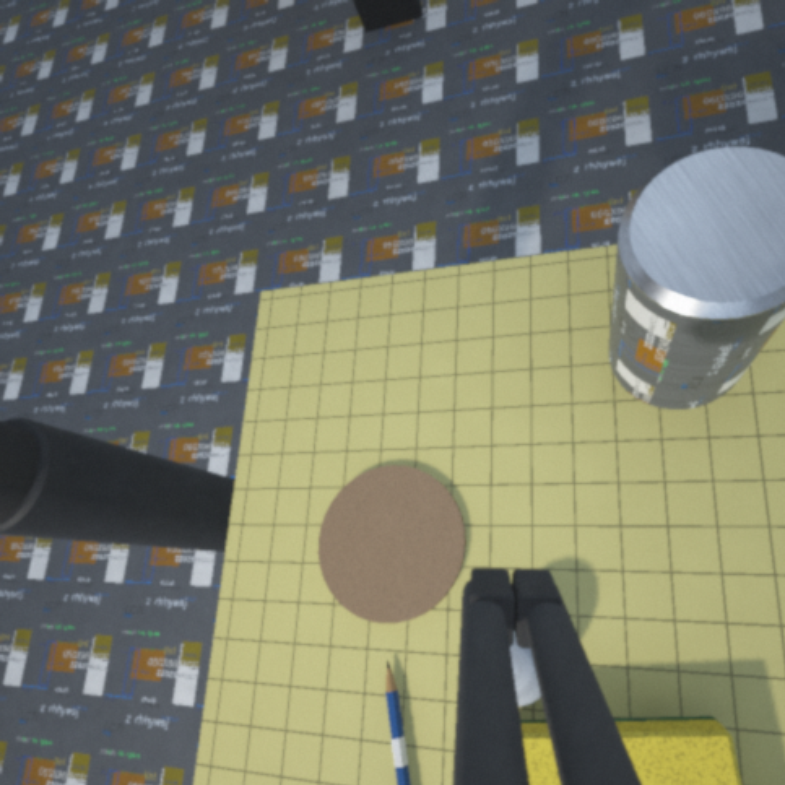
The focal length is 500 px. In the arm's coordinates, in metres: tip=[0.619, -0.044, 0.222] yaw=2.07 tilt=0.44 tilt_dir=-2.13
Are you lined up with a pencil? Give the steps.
Pencil: at (402, 774)
Going straight down, the gripper lands at: (553, 585)
Error right in the picture ≈ -0.080 m
Error up in the picture ≈ -0.099 m
Picture right, in the arm's axes = (cos(yaw), sin(yaw)) = (cos(2.07), sin(2.07)) = (-0.479, 0.878)
Picture up, in the arm's axes = (-sin(yaw), cos(yaw)) = (-0.878, -0.479)
Move = error right · picture right + error up · picture up = -0.080 · (-0.479, 0.878) + (-0.099) · (-0.878, -0.479) = (0.125, -0.023) m
Target = tip + move = (0.619, -0.044) + (0.125, -0.023) = (0.744, -0.067) m
Length of the move = √(0.125² + (-0.023)²) = 0.127 m
Lined up (within 0.02 m)? 0.127 ≥ 0.02, so no
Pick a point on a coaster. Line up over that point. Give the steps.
Coaster: at (392, 545)
Going straight down, the gripper lands at: (553, 585)
Error right in the picture ≈ -0.094 m
Error up in the picture ≈ 0.020 m
Picture right, in the arm's axes = (cos(yaw), sin(yaw)) = (cos(2.07), sin(2.07)) = (-0.479, 0.878)
Picture up, in the arm's axes = (-sin(yaw), cos(yaw)) = (-0.878, -0.479)
Move = error right · picture right + error up · picture up = -0.094 · (-0.479, 0.878) + 0.020 · (-0.878, -0.479) = (0.027, -0.092) m
Target = tip + move = (0.619, -0.044) + (0.027, -0.092) = (0.646, -0.136) m
Length of the move = √(0.027² + (-0.092)²) = 0.096 m
Lined up to begin with (within 0.02 m)? 0.096 ≥ 0.02, so no
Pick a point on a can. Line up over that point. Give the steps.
Can: at (712, 270)
Going straight down, the gripper lands at: (553, 585)
Error right in the picture ≈ 0.067 m
Error up in the picture ≈ 0.114 m
Picture right, in the arm's axes = (cos(yaw), sin(yaw)) = (cos(2.07), sin(2.07)) = (-0.479, 0.878)
Picture up, in the arm's axes = (-sin(yaw), cos(yaw)) = (-0.878, -0.479)
Move = error right · picture right + error up · picture up = 0.067 · (-0.479, 0.878) + 0.114 · (-0.878, -0.479) = (-0.132, 0.004) m
Target = tip + move = (0.619, -0.044) + (-0.132, 0.004) = (0.487, -0.040) m
Length of the move = √((-0.132)² + 0.004²) = 0.132 m
Lined up to begin with (within 0.02 m)? 0.132 ≥ 0.02, so no
